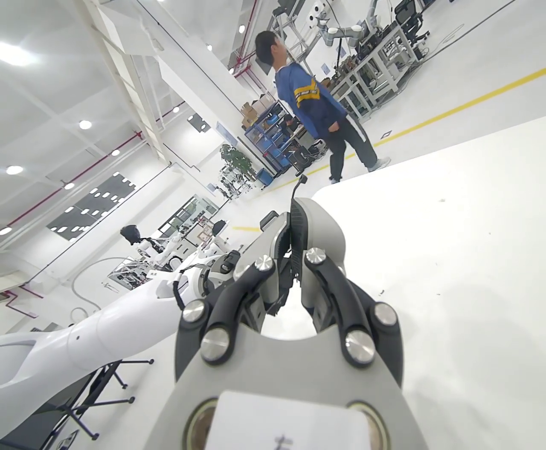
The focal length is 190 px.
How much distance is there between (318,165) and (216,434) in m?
3.793

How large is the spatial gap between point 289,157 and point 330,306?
4.449 m

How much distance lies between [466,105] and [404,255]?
2.205m

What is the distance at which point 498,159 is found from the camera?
326 mm

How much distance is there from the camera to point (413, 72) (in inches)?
131.87

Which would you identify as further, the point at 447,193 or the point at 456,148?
the point at 456,148

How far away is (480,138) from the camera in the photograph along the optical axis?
0.388 m

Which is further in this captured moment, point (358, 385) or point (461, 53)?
point (461, 53)

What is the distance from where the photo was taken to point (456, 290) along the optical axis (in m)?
0.242

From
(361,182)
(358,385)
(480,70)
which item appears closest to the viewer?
(358,385)

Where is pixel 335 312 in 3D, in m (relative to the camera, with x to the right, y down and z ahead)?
(0.017, 0.038, 0.070)

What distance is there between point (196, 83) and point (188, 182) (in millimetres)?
3209

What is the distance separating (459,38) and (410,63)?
665 mm

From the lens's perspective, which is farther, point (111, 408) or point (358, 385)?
point (111, 408)

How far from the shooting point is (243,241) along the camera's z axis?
3.509 meters

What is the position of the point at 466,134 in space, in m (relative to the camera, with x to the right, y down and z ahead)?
(1.365, -0.584, 1.468)

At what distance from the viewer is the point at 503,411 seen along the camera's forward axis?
0.158 metres

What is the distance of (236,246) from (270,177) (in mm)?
2516

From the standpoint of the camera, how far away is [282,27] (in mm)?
3712

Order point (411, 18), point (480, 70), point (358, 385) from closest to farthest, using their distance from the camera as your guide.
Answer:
point (358, 385) < point (480, 70) < point (411, 18)

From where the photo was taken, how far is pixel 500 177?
0.996 ft

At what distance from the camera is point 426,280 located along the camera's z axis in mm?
275

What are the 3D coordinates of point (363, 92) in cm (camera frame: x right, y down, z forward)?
(140.7, -223.3, 358.6)
